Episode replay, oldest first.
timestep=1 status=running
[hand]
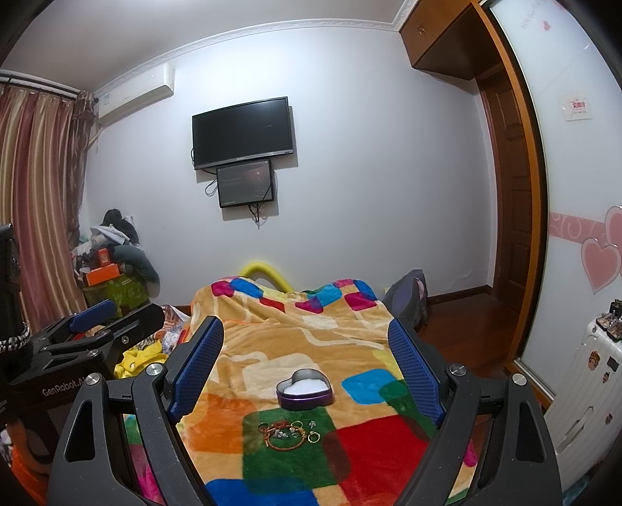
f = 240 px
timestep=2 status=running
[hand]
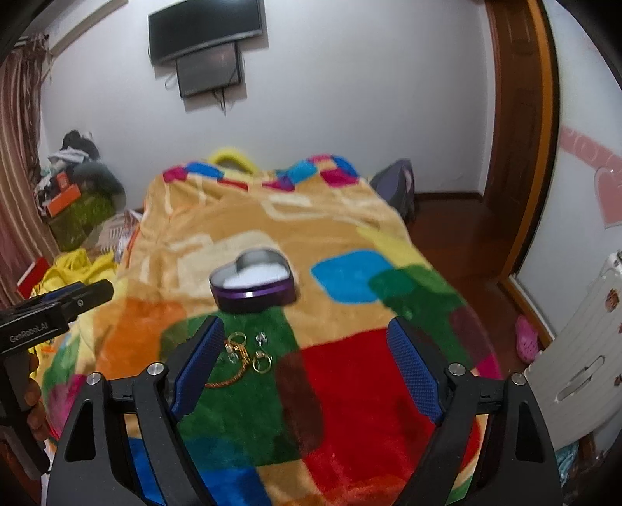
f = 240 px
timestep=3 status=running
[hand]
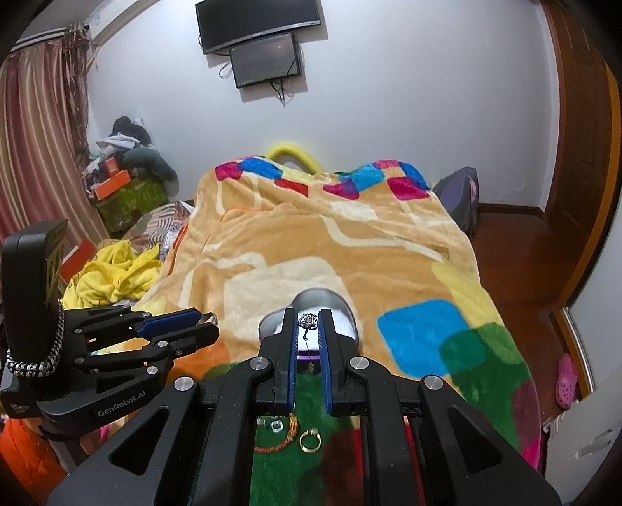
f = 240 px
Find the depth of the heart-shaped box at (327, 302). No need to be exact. 11 in
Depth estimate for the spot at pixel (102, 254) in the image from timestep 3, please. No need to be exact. 22 in
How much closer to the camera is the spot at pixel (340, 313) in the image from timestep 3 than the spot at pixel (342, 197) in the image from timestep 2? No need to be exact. 17 in
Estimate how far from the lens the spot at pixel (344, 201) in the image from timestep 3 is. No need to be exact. 27 in
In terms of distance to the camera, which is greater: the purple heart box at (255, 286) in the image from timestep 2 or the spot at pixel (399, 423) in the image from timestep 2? the purple heart box at (255, 286) in the image from timestep 2
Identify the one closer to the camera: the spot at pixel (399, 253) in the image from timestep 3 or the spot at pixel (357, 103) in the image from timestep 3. the spot at pixel (399, 253) in the image from timestep 3
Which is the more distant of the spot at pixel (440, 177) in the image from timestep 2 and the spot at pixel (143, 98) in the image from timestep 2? the spot at pixel (440, 177) in the image from timestep 2
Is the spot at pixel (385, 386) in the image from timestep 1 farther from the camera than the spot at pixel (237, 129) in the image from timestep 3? nope
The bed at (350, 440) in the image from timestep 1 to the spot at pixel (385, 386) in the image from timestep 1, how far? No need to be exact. 6 in
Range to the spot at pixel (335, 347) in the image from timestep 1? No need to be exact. 22 in
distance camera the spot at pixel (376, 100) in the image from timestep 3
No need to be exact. 45 in
